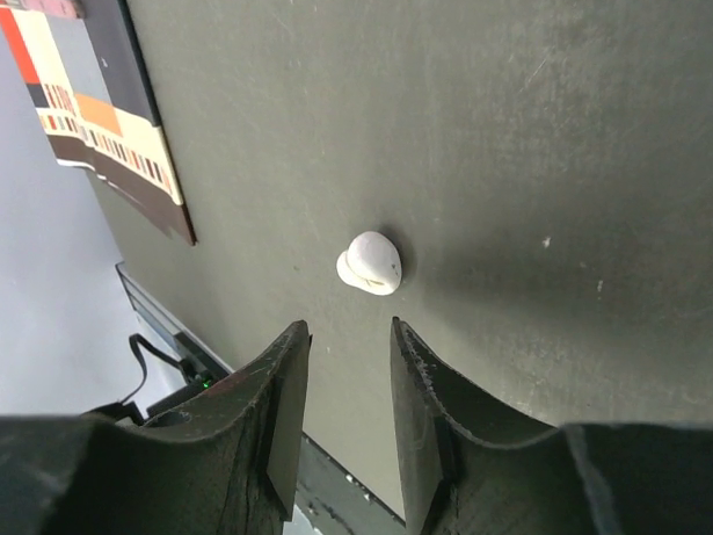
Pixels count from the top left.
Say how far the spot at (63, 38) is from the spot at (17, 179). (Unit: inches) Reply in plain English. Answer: The distance of the spot at (63, 38) from the spot at (17, 179) is about 9.4 inches.
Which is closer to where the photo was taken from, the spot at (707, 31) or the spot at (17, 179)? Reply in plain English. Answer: Of the two, the spot at (707, 31) and the spot at (17, 179), the one nearest the camera is the spot at (707, 31).
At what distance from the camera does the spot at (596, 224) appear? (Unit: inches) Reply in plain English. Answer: The estimated depth of the spot at (596, 224) from the camera is 3.9 inches.
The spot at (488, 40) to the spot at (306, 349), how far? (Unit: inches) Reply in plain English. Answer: Between the spot at (488, 40) and the spot at (306, 349), the distance is 3.8 inches.
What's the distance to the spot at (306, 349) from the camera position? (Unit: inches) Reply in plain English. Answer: The depth of the spot at (306, 349) is 5.6 inches.
